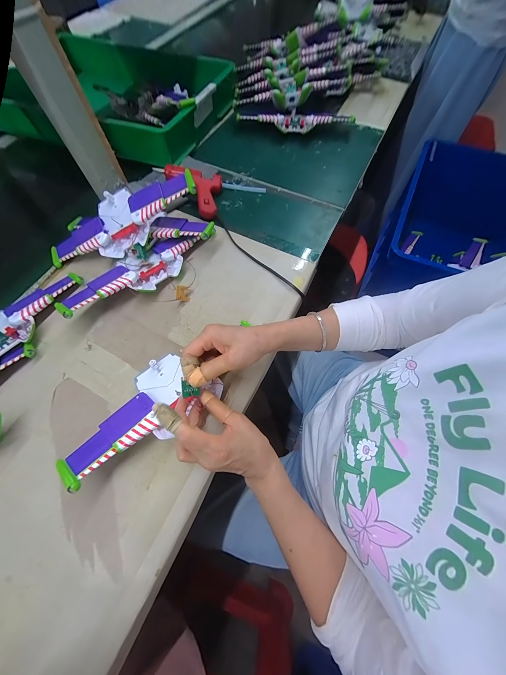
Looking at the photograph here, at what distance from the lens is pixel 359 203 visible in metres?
1.14

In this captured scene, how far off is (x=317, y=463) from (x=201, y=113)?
0.78 meters

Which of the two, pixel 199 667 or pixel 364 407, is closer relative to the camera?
pixel 364 407

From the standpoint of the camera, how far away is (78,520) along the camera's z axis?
301 mm

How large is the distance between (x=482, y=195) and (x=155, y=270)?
140.3 cm

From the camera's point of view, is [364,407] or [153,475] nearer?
[364,407]

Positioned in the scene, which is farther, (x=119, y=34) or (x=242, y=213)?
(x=119, y=34)

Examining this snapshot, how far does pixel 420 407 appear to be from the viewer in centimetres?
19.5

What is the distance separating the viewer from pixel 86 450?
29.2cm

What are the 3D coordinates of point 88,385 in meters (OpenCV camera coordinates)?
(-0.244, 0.071, 0.371)

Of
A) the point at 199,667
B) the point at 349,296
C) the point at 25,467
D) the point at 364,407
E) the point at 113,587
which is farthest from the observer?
the point at 349,296

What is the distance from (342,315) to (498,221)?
4.609 ft

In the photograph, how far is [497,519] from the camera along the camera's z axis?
0.15 meters

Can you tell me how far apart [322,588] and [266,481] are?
11.7 centimetres

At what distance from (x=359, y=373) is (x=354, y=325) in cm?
7.6

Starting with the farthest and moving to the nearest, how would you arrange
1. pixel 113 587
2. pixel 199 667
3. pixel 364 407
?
pixel 199 667 > pixel 113 587 > pixel 364 407

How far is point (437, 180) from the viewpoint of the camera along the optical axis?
3.307 ft

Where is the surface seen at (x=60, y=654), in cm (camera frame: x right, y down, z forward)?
(-19.5, 32.1, 25.4)

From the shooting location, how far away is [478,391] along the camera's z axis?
0.562ft

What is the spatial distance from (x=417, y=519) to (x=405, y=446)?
4.7 centimetres

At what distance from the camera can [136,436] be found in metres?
0.30

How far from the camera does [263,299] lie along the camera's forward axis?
0.43m

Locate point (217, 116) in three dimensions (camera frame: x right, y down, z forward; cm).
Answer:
(-9.3, -57.6, 64.7)
